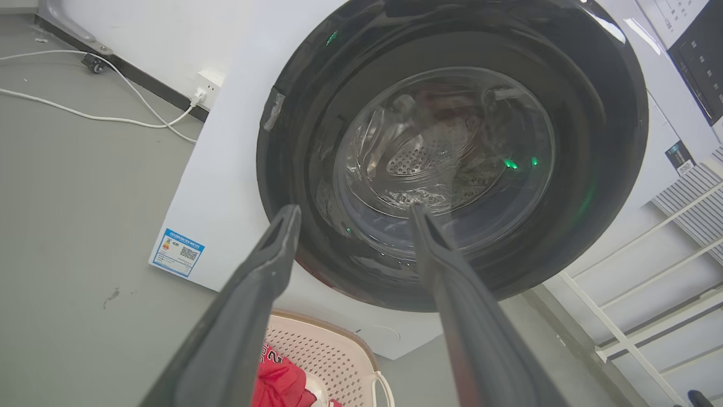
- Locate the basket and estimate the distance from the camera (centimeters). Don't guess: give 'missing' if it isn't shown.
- 332,355, 55.5 cm
